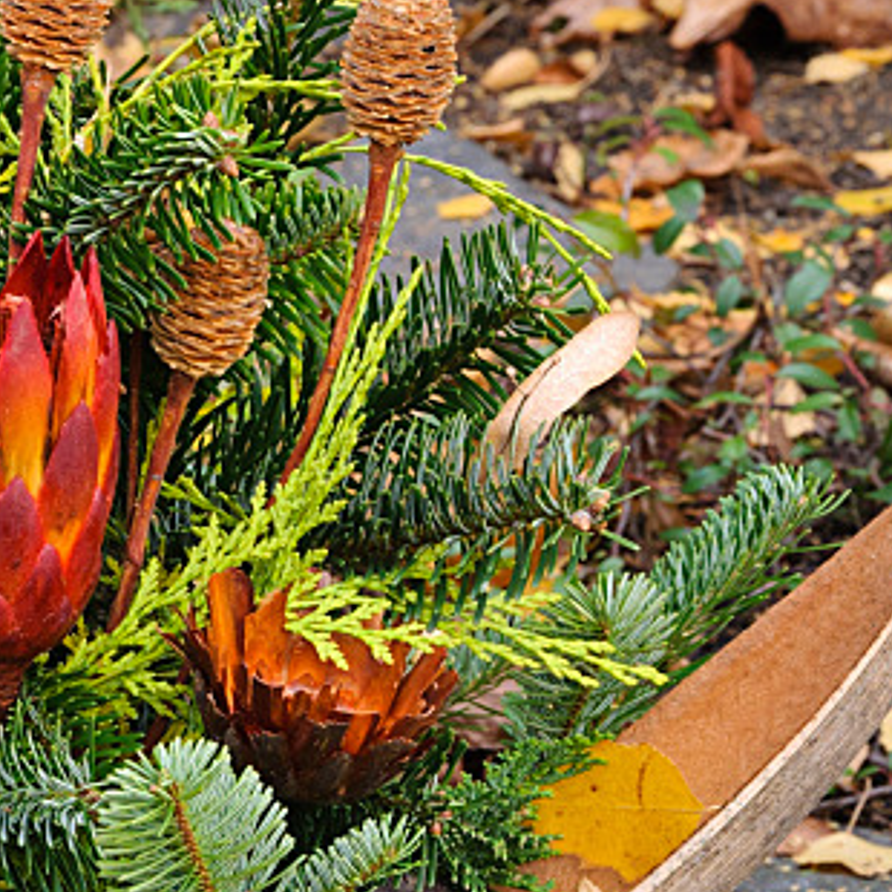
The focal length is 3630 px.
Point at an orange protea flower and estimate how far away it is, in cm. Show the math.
Pixel: (7, 453)
Edges: (1, 706), (24, 246)
Apparent size = √((24 − 1)² + (706 − 246)²) = 461 px
Real size ≈ 9.7 cm
Depth = focal length × real size / apparent size = 3630 × 9.7 / 461 = 76.4 cm
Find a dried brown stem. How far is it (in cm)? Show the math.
Pixel: (352, 294)
Edges: (292, 473), (392, 148)
Apparent size = √((392 − 292)² + (473 − 148)²) = 340 px
Real size ≈ 7.8 cm
Depth = focal length × real size / apparent size = 3630 × 7.8 / 340 = 83.3 cm
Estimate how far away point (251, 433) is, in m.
0.929
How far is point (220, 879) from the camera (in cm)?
80.3
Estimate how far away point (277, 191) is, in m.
0.913
